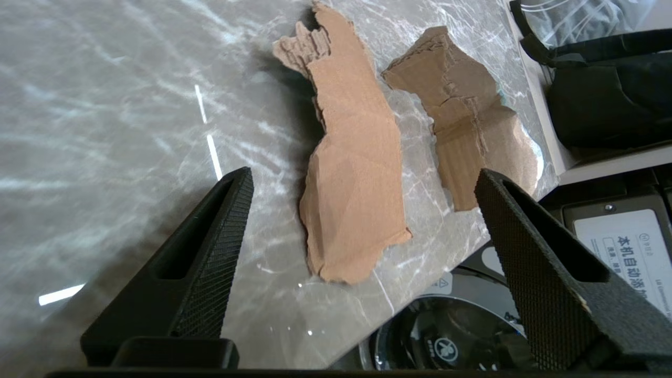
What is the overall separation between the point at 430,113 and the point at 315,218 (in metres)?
0.147

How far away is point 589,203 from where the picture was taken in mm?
551

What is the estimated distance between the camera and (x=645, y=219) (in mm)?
498

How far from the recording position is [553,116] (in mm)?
649

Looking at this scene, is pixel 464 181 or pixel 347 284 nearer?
pixel 347 284

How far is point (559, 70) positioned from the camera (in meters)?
0.630

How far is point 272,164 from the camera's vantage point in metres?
0.134

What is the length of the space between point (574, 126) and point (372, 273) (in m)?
0.644

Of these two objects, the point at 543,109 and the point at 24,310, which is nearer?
the point at 24,310

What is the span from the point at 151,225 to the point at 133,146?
0.023m

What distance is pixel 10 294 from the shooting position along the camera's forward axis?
0.073 meters

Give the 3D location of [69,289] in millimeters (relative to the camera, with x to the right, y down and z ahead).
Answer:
(-64, 23, 81)

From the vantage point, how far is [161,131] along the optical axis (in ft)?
0.343

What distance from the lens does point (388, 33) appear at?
0.777 feet

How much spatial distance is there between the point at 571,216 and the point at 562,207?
23 mm

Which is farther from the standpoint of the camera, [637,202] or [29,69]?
[637,202]

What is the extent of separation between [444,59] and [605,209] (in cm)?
50.1

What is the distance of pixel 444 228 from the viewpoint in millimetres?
227

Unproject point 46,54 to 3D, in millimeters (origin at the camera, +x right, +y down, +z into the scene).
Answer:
(-75, -36, 87)

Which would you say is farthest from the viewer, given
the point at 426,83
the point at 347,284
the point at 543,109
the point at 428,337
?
the point at 428,337

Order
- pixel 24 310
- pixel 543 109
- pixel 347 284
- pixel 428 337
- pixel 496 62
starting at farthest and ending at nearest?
pixel 428 337
pixel 543 109
pixel 496 62
pixel 347 284
pixel 24 310

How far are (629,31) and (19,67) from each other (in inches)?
35.73

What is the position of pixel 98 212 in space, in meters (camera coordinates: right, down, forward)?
(-0.062, 0.005, 0.087)
